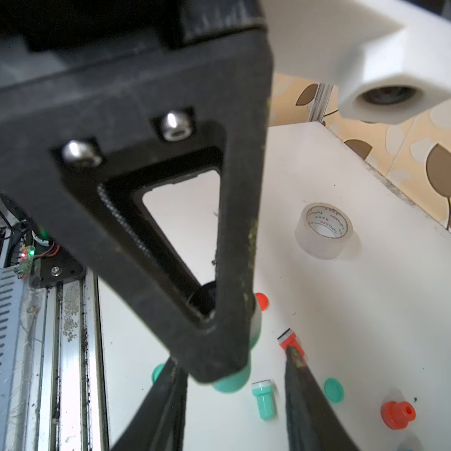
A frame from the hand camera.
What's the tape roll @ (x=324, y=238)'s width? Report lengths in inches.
Around 3.6 inches

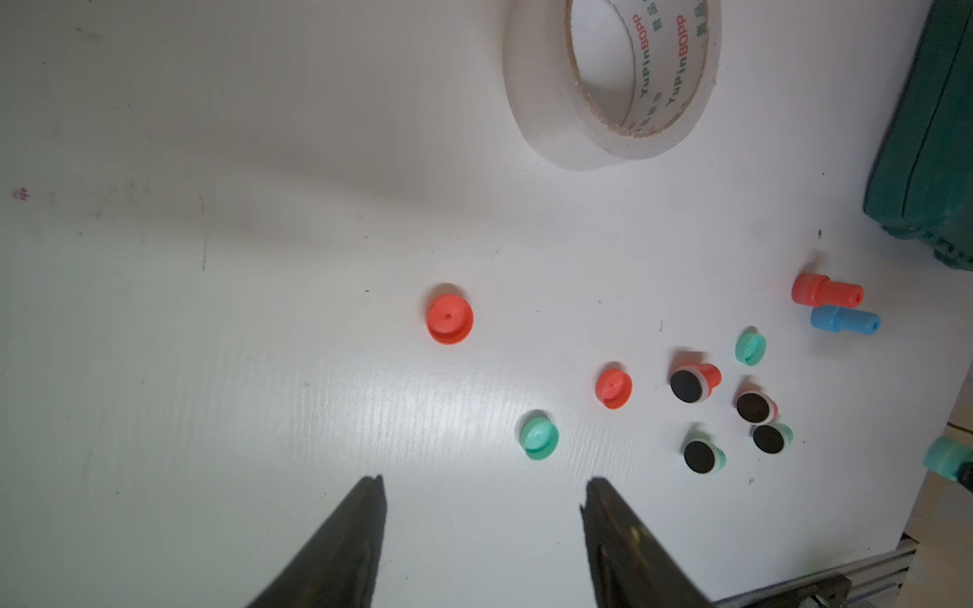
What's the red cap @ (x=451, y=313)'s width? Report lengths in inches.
Around 1.0 inches

